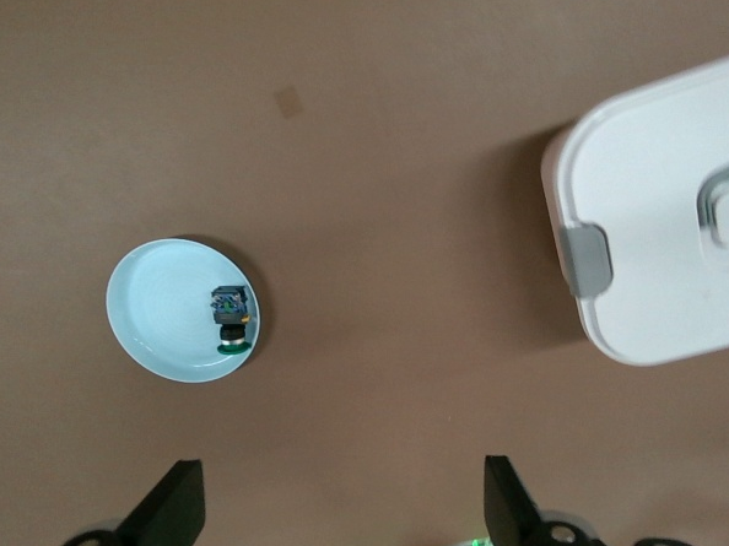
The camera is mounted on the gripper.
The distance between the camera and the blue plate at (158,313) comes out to 59 cm.
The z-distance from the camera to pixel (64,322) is 61 cm.
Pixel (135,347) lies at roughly 60 cm from the camera.
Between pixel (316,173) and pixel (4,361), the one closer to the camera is pixel (316,173).
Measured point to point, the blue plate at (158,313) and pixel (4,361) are 23 cm apart.
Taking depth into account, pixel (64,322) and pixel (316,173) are 38 cm apart.
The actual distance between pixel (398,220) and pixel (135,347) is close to 36 cm.
